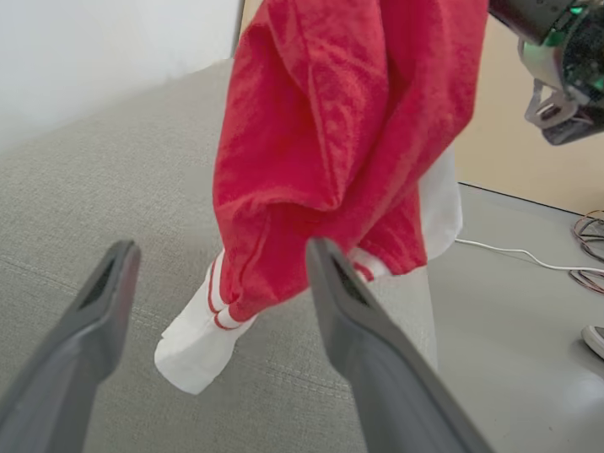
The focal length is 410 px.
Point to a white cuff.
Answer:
(194, 353)

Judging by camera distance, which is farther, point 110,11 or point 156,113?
point 110,11

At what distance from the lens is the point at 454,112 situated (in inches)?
6.36

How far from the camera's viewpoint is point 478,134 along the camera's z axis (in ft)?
4.74

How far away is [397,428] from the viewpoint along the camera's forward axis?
0.220 feet

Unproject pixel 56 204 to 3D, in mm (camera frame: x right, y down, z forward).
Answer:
(-240, -21, 364)

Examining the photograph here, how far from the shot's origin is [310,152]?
0.16 m

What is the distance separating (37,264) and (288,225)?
274mm

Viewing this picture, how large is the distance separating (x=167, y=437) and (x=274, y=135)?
11.33 inches

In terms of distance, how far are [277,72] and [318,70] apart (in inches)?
0.95

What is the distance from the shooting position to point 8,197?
35.4cm

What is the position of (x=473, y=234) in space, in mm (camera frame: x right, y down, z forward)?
(462, 23, 1249)

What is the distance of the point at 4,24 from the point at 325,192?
621 mm

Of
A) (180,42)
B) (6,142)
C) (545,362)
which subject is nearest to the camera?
(6,142)

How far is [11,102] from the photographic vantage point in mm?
562

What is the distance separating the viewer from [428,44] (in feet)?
0.50

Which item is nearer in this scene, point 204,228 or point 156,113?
point 204,228

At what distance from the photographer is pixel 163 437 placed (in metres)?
0.33
